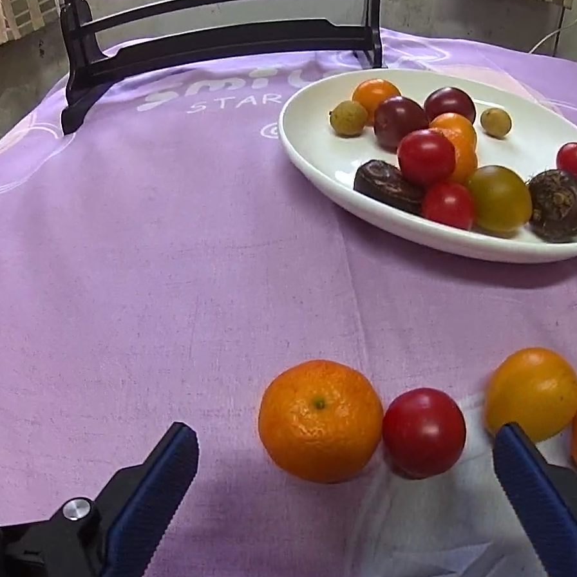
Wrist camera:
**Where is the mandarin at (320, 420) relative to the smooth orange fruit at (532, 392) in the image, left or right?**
left

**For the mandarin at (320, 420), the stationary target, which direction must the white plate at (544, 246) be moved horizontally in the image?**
left

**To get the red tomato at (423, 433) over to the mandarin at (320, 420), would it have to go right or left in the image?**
left

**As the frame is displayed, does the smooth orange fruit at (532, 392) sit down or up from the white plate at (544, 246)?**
down

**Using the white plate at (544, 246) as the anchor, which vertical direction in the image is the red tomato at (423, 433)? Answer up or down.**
down

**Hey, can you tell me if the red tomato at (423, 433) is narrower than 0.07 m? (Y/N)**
Y

